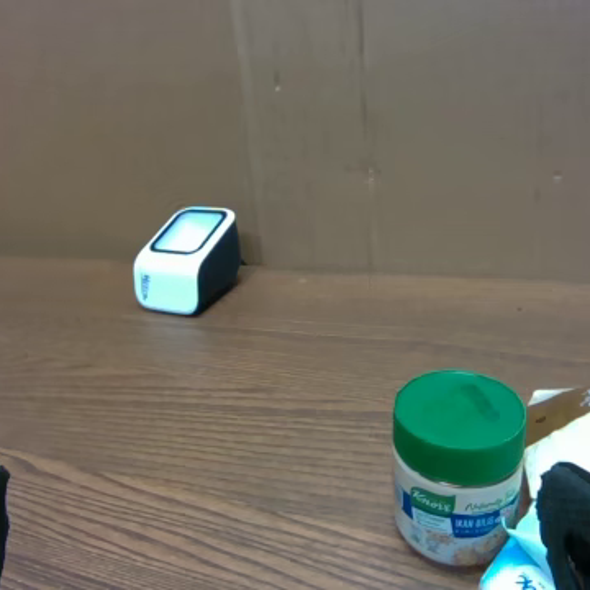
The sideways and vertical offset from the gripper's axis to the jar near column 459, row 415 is 9 cm to the right and 9 cm down.
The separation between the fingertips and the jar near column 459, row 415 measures 19 cm.
